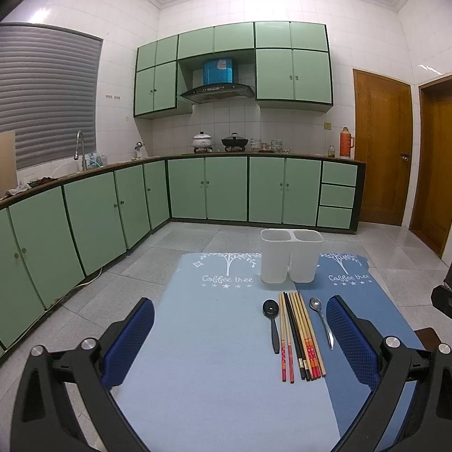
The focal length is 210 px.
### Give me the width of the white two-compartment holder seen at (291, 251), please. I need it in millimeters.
Approximately 143 millimeters

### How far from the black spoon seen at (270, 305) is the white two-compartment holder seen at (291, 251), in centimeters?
Approximately 13.8 centimeters

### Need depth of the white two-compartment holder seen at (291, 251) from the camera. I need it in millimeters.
Approximately 500 millimeters

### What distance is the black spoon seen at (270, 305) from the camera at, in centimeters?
Approximately 44.3 centimeters

